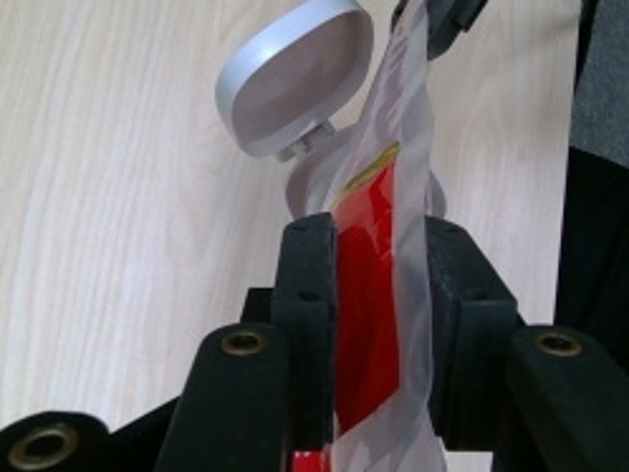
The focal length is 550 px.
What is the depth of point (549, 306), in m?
0.367
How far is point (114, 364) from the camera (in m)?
0.358
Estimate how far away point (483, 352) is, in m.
0.085
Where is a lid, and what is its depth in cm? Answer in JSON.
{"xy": [294, 76], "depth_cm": 23.0}
